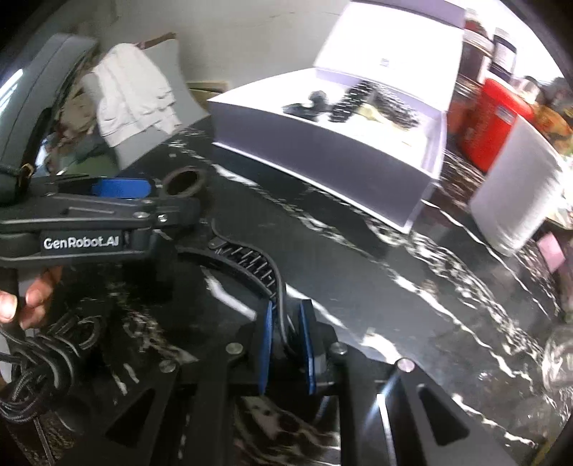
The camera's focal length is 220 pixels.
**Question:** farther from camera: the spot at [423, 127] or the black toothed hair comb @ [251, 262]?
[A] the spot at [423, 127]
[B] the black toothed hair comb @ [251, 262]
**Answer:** A

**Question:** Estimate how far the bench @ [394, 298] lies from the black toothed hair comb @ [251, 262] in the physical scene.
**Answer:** 4 inches.

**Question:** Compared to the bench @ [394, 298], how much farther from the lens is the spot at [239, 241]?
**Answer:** 1 inch.

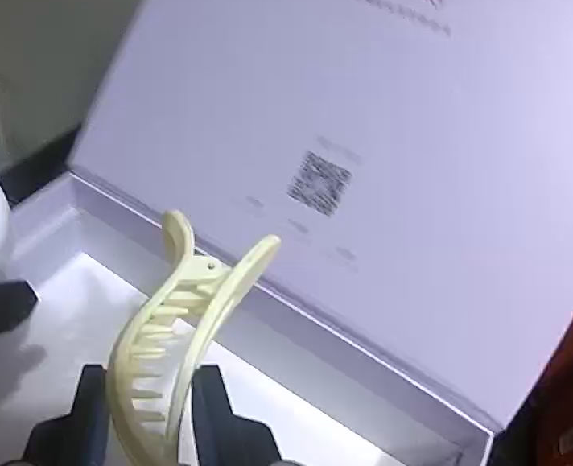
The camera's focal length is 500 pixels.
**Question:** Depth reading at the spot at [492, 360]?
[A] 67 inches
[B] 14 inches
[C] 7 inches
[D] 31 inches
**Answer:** C

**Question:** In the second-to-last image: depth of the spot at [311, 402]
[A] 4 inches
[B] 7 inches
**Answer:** A

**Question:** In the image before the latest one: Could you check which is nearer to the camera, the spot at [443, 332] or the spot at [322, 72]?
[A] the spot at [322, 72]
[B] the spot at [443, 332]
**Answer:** B

